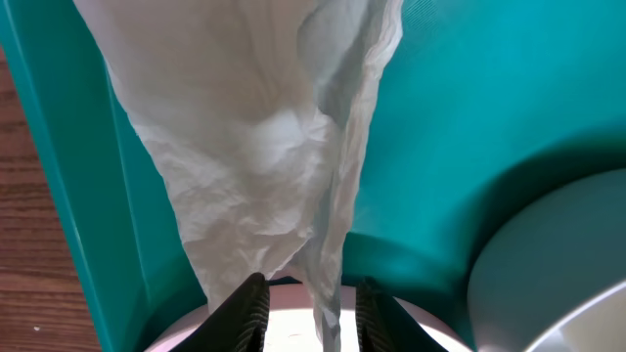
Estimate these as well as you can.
> Say the depth of point (x=0, y=125).
4.2 inches.
> what is distance of point (x=290, y=226) to the camera
4.6 inches.
> Say the depth of point (x=322, y=292).
4.6 inches.
